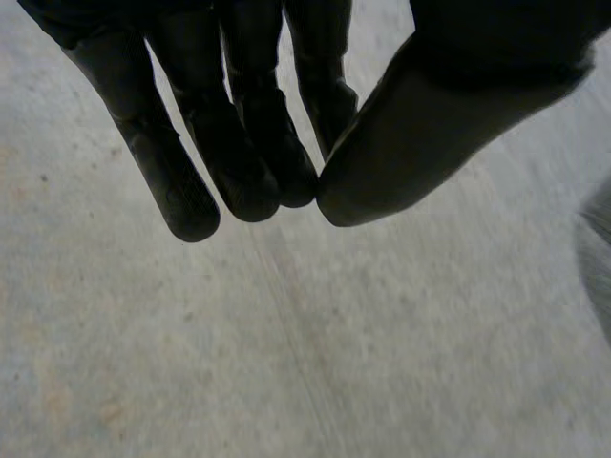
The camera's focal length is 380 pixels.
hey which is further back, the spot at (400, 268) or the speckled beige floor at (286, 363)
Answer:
spot at (400, 268)
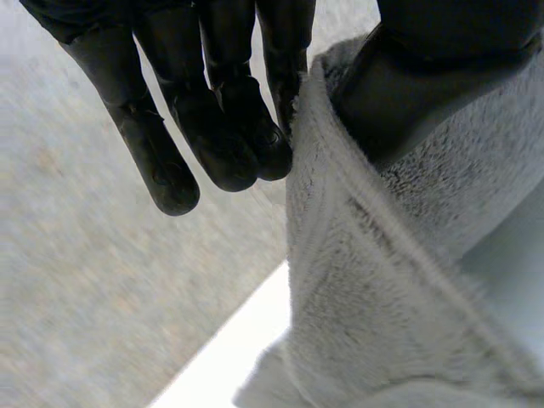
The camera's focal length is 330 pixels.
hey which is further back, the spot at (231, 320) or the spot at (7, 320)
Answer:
spot at (231, 320)
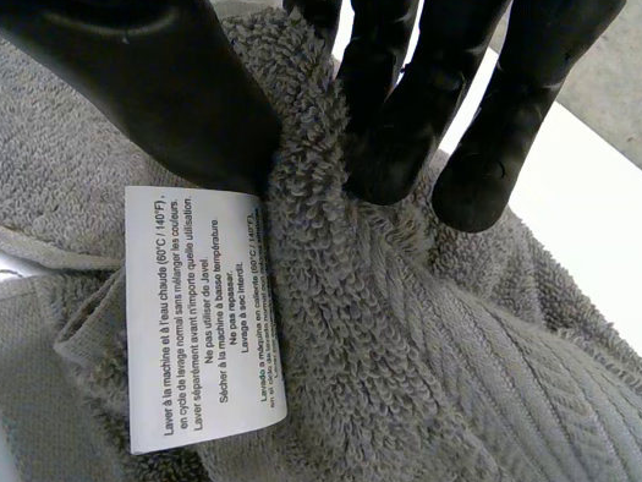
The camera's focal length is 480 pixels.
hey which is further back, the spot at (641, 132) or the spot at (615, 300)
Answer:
spot at (641, 132)
